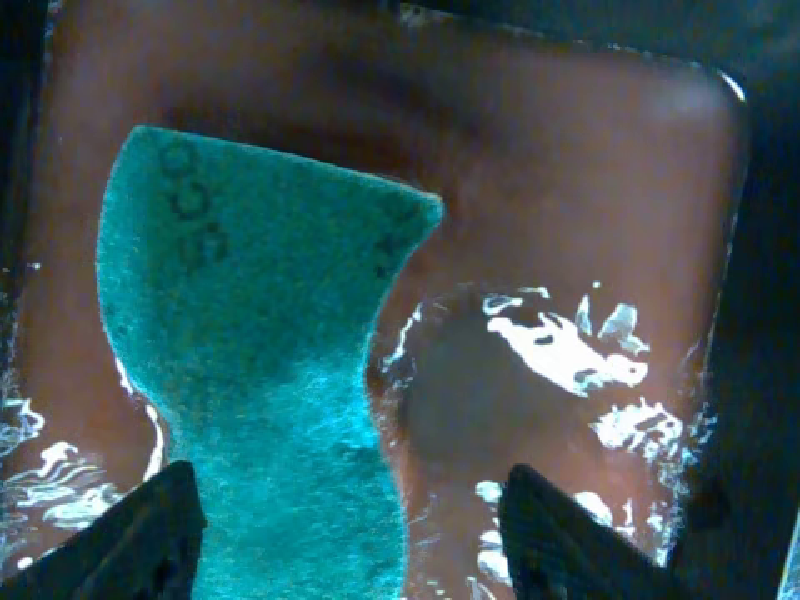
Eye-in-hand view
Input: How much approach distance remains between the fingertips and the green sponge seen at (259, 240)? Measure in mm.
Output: Roughly 28 mm.
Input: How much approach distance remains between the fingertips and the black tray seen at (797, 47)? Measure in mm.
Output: Roughly 58 mm.
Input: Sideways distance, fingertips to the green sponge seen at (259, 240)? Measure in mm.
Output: Estimate: 17 mm left.
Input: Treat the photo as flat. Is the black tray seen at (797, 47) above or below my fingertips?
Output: The black tray seen at (797, 47) appears above the fingertips in the photo.
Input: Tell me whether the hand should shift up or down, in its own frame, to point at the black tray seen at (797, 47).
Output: Shift up.
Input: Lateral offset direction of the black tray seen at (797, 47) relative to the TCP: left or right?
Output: Should be right.
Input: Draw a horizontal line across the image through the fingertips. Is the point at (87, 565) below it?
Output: Yes.
